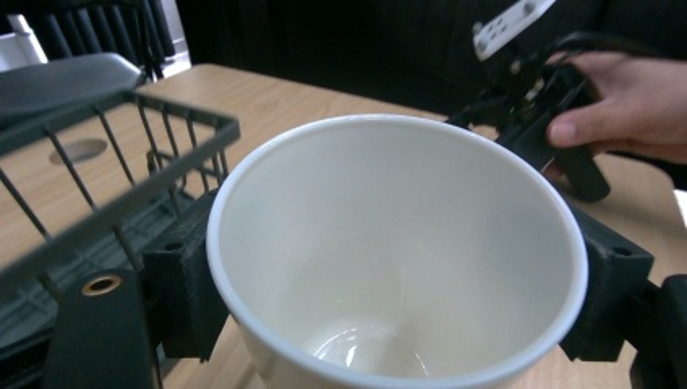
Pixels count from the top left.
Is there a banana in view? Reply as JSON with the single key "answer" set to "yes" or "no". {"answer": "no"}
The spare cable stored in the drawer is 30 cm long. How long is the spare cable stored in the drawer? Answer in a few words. 30 cm long
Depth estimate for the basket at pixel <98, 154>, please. 33.8 centimetres
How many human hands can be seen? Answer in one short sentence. One human hand can be seen.
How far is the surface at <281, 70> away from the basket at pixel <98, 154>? 121.1 centimetres
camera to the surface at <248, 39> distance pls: 131.2 centimetres
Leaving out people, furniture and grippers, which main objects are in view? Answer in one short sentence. A white cup and a dark wire basket are in view.
